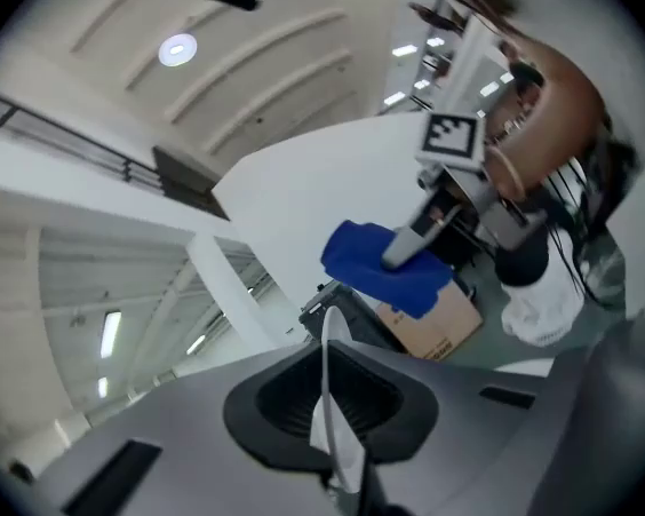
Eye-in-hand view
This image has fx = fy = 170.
Taking depth into account, what's the distance between the point at (296, 276) and the point at (181, 282), in m?

~1.76 meters.

Could you estimate how far the cloth at (383, 271) is from the camera, in m?

~0.19 meters.

Quick one: depth of the point at (181, 282), in m?

~2.15 meters.

I'm wondering how far the cloth at (383, 271) is from the point at (356, 173). [m]

~2.58 meters.

I want the one farther from the camera, the point at (296, 276) or the point at (222, 144).

The point at (222, 144).

Please estimate how far the point at (277, 149) lies from the point at (360, 175). [m]

~1.50 meters.

